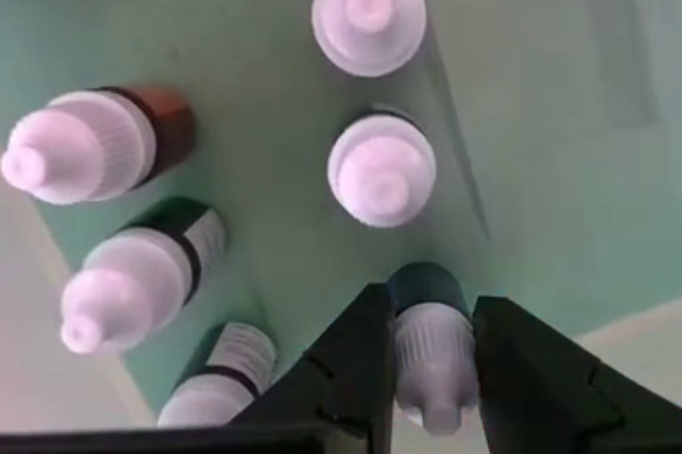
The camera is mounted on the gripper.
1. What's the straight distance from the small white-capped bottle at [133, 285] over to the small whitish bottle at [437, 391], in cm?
Around 5.0cm, point to point.
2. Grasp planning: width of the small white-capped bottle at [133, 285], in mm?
17mm wide.
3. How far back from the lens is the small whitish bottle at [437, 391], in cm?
Looks like 9.1cm.
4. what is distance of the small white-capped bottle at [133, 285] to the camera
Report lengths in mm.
Around 88mm.
